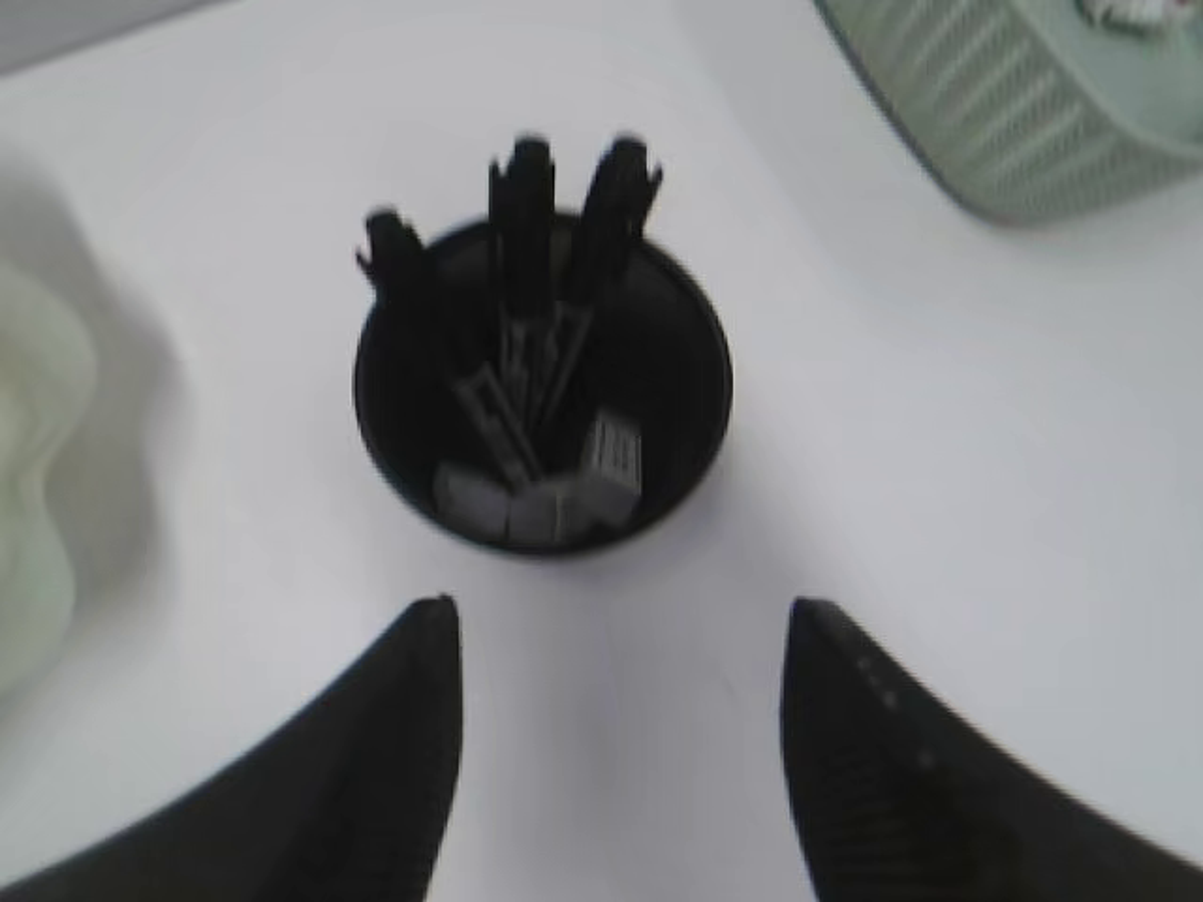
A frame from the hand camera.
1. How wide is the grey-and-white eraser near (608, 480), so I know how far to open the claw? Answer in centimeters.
1.4 cm
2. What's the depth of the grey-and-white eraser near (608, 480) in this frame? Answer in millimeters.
207 mm
